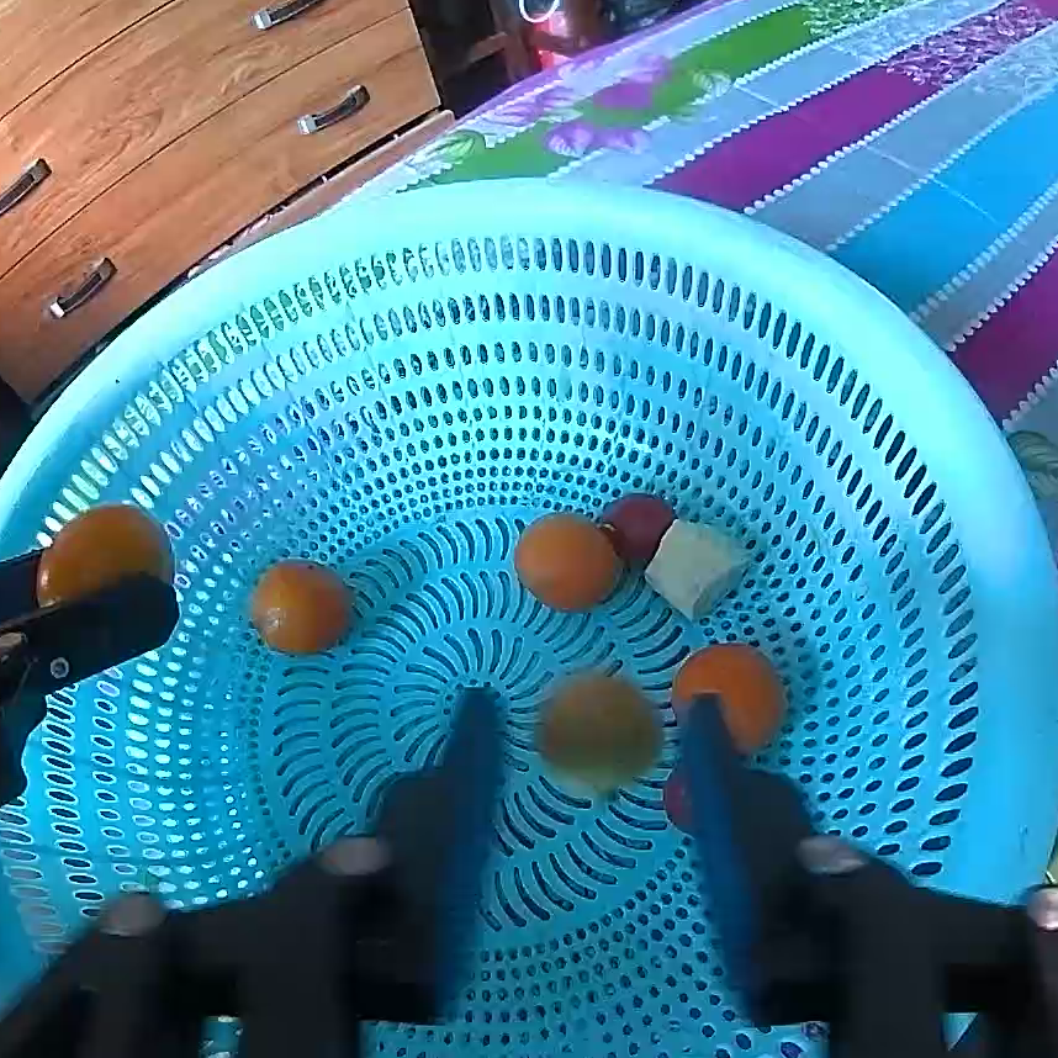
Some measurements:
<question>How much jaw opening does the pale chunk require?</question>
<answer>31 mm or so.</answer>
<question>As seen in the photo, which lies farther from the camera: the wooden drawer chest or the blue perforated basket?</question>
<answer>The wooden drawer chest is deeper.</answer>
<question>Which is closer: the blurred yellowish fruit, the striped tablecloth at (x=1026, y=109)?</question>
<answer>The blurred yellowish fruit is closer.</answer>
<question>The blue perforated basket at (x=903, y=442) and the blurred yellowish fruit at (x=597, y=731): distance?</question>
<answer>Estimated: 126 mm.</answer>
